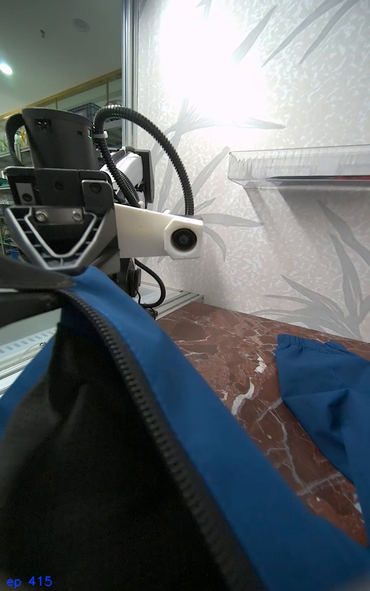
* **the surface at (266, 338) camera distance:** 450 mm
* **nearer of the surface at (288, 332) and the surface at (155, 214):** the surface at (155, 214)
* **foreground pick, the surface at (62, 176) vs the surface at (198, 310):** the surface at (62, 176)
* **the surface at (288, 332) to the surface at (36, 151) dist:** 515 mm
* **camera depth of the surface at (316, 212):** 514 mm
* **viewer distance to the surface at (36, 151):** 189 mm
